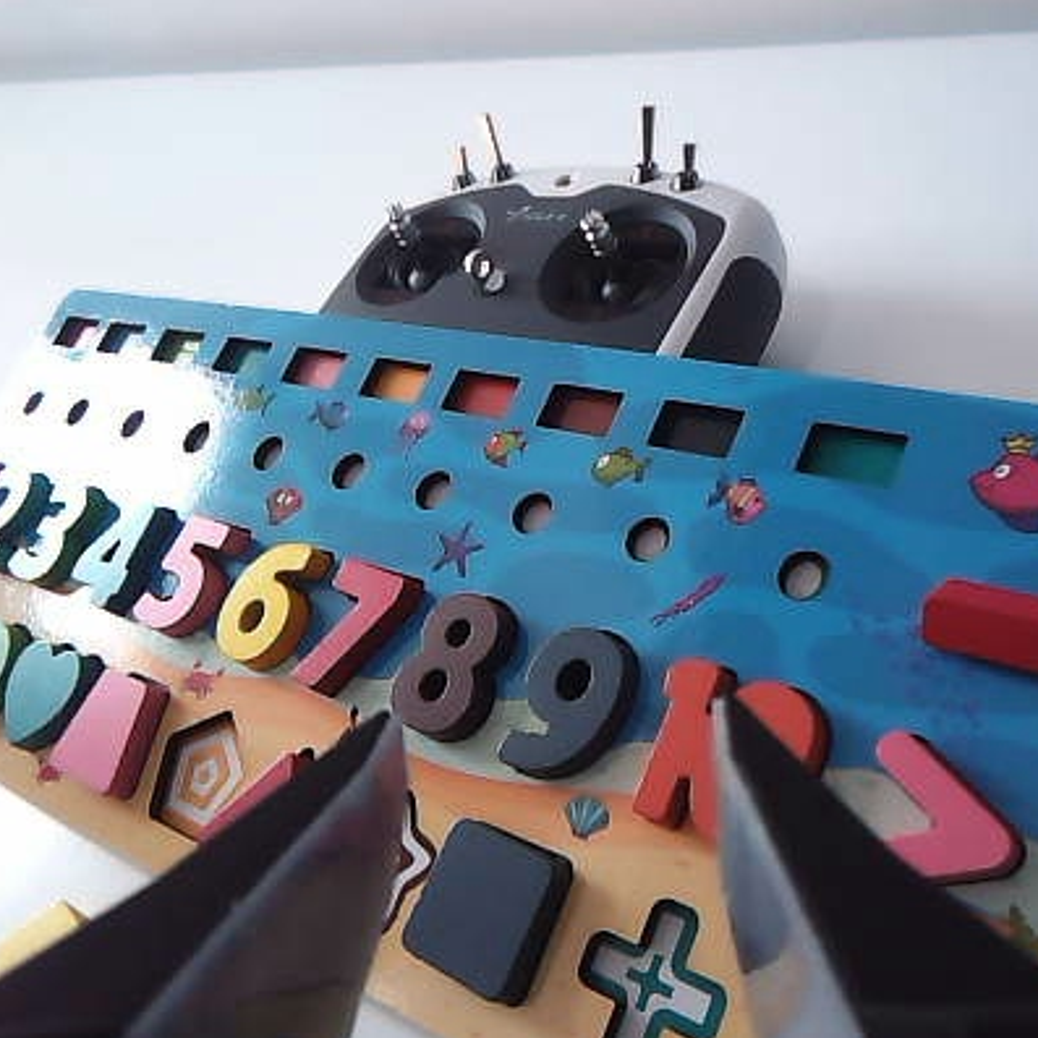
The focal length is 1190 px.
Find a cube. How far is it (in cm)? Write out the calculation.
Pixel: (487, 908)
Edge pixels: (457, 982), (520, 838)
Size in pixels = sqrt((520 - 457)^2 + (982 - 838)^2) = 157 px
True size: about 3.5 cm
Distance from the camera = focal length * true size / size in pixels = 1190 * 3.5 / 157 = 26.5 cm
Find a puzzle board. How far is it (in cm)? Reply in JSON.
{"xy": [874, 558], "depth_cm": 27.5}
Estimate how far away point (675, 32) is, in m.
0.623
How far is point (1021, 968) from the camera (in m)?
0.073
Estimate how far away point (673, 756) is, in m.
0.270
